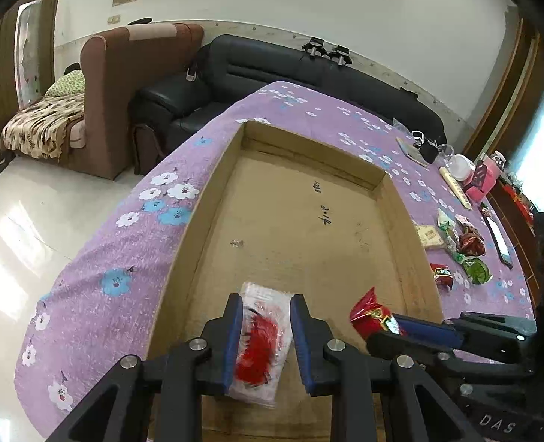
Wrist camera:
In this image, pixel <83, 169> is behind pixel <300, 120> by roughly 65.5 cm.
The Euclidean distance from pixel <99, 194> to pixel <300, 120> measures 124.8 cm.
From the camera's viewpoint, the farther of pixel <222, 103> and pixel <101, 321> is pixel <222, 103>.
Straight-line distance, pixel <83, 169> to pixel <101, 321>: 149.8 cm.
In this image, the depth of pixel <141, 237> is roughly 15.3 cm.
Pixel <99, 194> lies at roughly 106.6 cm from the camera.
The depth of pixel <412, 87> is 129.4 cm.
